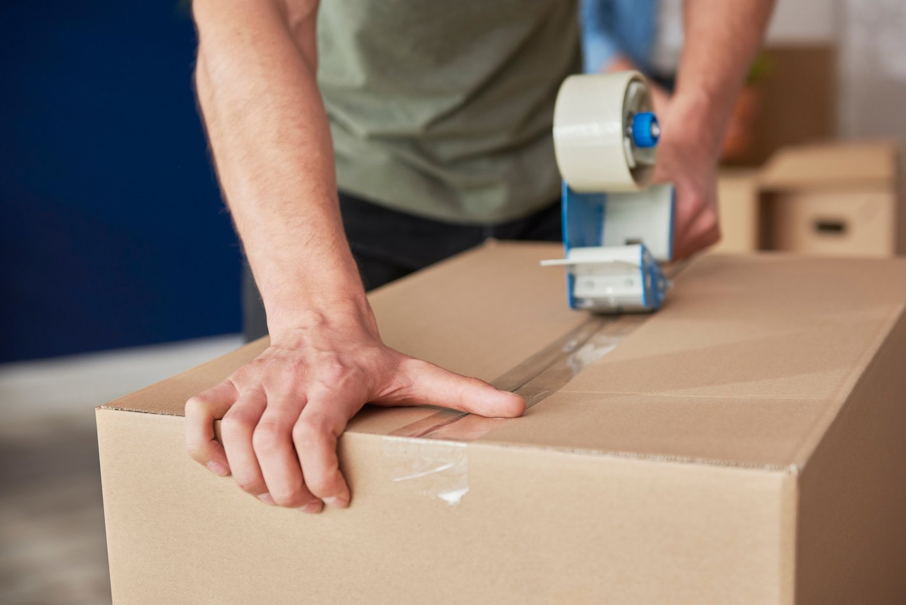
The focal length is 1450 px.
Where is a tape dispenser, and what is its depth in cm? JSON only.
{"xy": [611, 193], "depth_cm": 129.3}
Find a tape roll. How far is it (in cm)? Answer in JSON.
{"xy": [602, 132], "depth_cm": 116.4}
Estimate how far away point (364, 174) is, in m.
1.535
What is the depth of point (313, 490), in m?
0.940
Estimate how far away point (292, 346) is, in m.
1.019
